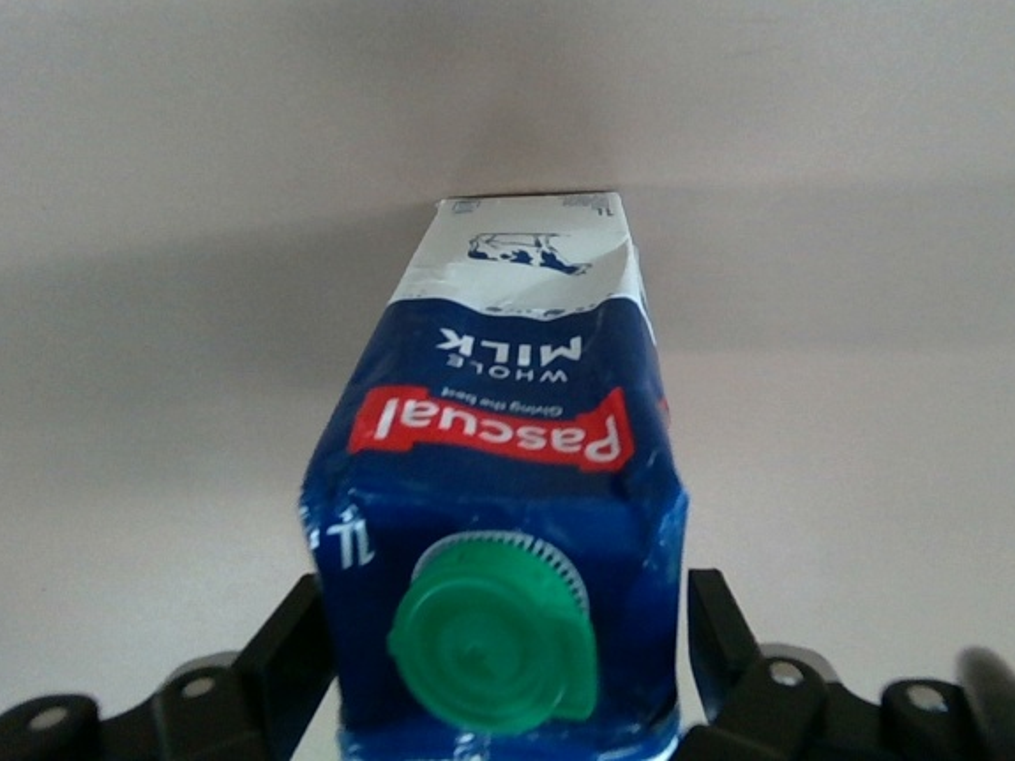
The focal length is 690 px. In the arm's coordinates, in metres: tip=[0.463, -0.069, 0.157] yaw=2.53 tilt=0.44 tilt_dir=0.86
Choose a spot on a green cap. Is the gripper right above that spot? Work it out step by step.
Green cap: at (493, 647)
Where the gripper would land: (546, 287)
Error right in the picture ≈ 0.000 m
Error up in the picture ≈ 0.031 m, after correcting for the viewing angle (in raw pixels, the point is below the landing spot)
Picture right, in the arm's axes = (cos(yaw), sin(yaw)) = (cos(2.53), sin(2.53)) = (-0.819, 0.574)
Picture up, in the arm's axes = (-sin(yaw), cos(yaw)) = (-0.574, -0.819)
Move = error right × picture right + error up × picture up = 0.000 × (-0.819, 0.574) + 0.031 × (-0.574, -0.819) = (-0.018, -0.025) m
Goal = tip + move = (0.463, -0.069) + (-0.018, -0.025) = (0.445, -0.094) m
Length of the move = √((-0.018)² + (-0.025)²) = 0.031 m
Lined up (within 0.02 m)? 0.031 ≥ 0.02, so no
